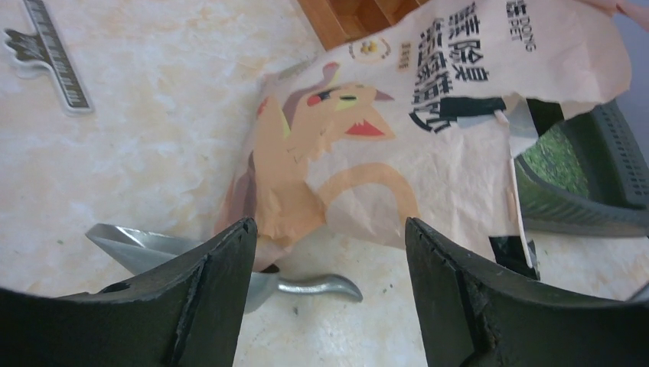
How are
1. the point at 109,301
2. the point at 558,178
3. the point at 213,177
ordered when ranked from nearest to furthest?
the point at 109,301, the point at 213,177, the point at 558,178

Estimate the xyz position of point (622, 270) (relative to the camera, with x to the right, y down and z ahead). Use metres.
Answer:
(0.431, 0.128, 0.481)

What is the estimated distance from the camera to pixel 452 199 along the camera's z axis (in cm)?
18.4

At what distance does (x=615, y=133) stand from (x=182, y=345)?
64.0 centimetres

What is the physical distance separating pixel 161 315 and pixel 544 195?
1.209 feet

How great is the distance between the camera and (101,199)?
28.5cm

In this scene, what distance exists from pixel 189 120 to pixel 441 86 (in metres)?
0.257

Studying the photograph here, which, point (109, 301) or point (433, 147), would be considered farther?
point (433, 147)

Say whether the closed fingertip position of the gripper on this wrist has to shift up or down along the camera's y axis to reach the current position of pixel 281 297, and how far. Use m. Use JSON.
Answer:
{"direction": "down", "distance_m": 0.085}

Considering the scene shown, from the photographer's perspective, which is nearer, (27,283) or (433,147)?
(433,147)

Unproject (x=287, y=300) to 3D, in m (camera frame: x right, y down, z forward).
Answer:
(-0.039, 0.108, 0.303)

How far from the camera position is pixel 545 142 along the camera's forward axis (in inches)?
21.59

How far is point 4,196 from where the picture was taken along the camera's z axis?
0.263 m

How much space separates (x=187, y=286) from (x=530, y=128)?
0.203 meters

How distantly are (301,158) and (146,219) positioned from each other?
0.538 ft

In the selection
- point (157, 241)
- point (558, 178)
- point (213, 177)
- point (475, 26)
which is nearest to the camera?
point (475, 26)

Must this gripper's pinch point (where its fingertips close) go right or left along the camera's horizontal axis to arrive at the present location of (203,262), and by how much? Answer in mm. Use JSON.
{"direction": "left", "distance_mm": 36}

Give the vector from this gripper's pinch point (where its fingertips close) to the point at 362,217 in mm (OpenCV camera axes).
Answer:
(20, 2, 56)

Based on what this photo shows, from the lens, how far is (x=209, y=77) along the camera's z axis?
1.247ft

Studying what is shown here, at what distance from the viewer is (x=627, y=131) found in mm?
502

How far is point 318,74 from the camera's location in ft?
0.914

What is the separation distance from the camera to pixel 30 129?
29.0cm

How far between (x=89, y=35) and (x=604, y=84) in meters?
0.460

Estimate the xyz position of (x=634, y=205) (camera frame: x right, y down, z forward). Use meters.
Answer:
(0.414, 0.030, 0.445)

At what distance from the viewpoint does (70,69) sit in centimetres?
32.0

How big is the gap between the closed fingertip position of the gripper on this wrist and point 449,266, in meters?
0.065
